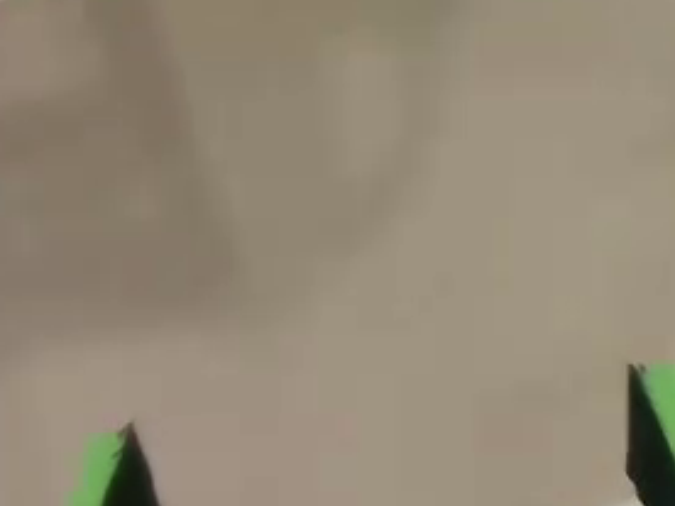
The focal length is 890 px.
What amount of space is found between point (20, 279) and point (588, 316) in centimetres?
30.0

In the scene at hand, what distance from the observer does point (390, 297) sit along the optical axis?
0.45m

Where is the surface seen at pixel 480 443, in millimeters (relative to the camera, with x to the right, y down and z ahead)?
(81, 110, 498)

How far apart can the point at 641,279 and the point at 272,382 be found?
0.693 ft

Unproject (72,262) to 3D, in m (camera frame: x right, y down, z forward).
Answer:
(-0.123, 0.006, 0.400)

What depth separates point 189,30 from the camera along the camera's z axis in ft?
1.24

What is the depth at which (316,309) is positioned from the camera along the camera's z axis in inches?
17.35

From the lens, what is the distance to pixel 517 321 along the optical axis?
474mm

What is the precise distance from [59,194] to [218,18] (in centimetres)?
10.7

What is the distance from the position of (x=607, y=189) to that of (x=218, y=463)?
251 millimetres

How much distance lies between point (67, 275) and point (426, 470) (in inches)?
9.05

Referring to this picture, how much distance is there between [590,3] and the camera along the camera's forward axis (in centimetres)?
41.6

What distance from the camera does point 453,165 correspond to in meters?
0.43

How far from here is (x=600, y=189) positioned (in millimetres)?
454

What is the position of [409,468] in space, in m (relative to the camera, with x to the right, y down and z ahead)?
(0.040, 0.122, 0.493)

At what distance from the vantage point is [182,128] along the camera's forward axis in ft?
1.29

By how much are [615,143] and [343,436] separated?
8.35 inches

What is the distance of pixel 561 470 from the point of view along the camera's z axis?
521 millimetres
